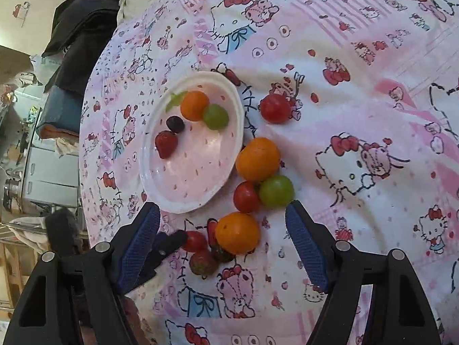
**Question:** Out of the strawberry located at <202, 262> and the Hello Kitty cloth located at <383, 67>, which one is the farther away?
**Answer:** strawberry

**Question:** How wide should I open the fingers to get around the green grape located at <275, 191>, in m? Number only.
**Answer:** 0.033

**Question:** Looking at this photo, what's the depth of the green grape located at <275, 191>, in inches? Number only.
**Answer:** 6.9

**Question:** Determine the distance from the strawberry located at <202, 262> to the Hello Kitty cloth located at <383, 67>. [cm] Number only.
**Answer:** 26.3

